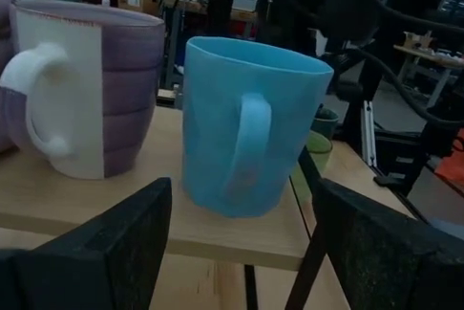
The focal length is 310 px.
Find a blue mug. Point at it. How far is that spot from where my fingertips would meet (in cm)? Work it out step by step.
Where the fingertips would meet: pixel (248, 195), depth ≈ 11.0 cm
Blue mug: pixel (245, 122), depth ≈ 13.7 cm
Forward = object depth − fingertip depth = 13.7 − 11.0 = 2.7 cm
Right of the fingertips ≈ 0.1 cm
Down from the fingertips ≈ -2.7 cm
Distance = √(forward² + right² + down²) = √(2.7² + 0.1² + (-2.7)²) = 3.8 cm
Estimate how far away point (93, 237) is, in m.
0.064
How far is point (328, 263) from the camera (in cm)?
37.2
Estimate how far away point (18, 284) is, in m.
0.035
